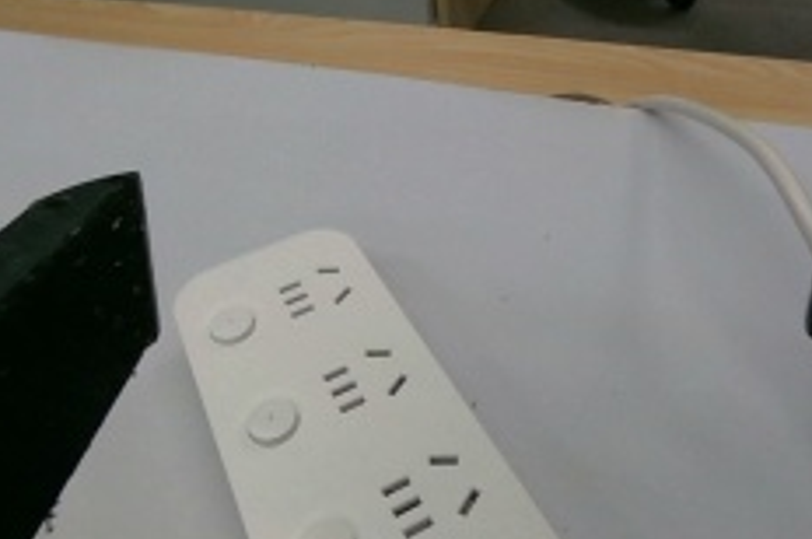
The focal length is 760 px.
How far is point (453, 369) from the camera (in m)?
0.261
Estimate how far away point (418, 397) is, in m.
0.216
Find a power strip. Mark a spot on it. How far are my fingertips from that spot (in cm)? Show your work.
Where the fingertips would meet: pixel (475, 233), depth ≈ 11.2 cm
Power strip: pixel (383, 498), depth ≈ 19.2 cm
Forward = object depth - fingertip depth = 19.2 - 11.2 = 8.0 cm
Right of the fingertips ≈ -1.7 cm
Down from the fingertips ≈ 7.3 cm
Distance = sqrt(forward^2 + right^2 + down^2) = sqrt(8.0^2 + (-1.7)^2 + 7.3^2) = 11.0 cm
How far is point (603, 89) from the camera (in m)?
0.423
